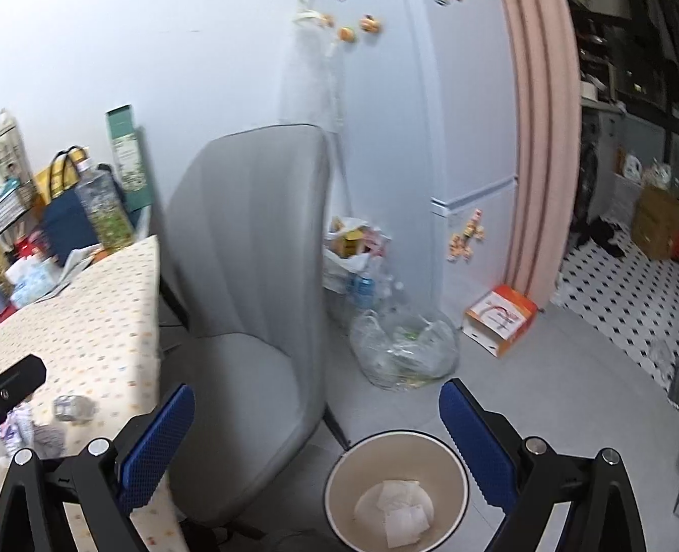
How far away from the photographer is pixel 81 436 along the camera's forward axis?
19.8 centimetres

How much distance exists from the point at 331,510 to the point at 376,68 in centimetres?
106.6

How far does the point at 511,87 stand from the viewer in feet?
2.568

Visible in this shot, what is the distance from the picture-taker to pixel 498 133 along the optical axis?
0.833 metres

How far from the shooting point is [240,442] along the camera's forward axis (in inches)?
19.31

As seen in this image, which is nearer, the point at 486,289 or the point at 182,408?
the point at 182,408

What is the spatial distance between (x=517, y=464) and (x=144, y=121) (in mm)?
1151

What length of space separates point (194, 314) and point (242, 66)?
2.778 ft

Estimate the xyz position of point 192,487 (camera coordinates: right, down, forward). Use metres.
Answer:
(-0.256, 0.375, 0.411)

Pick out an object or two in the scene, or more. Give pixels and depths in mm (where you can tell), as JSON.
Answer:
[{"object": "paper", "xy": [396, 508], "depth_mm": 539}, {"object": "clear plastic bag", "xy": [404, 346]}, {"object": "orange box", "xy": [500, 319], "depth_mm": 1067}]

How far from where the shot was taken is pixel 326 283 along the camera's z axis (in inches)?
45.45

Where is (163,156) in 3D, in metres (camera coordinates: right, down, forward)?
(-0.590, -0.420, 0.876)

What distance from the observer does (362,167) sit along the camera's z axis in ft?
3.545

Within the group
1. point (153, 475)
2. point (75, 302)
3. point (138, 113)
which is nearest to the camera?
point (153, 475)

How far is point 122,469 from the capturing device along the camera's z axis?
0.052 metres

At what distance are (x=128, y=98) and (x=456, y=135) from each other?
1.021 m

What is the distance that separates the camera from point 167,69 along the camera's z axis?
742mm

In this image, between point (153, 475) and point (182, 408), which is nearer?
point (153, 475)
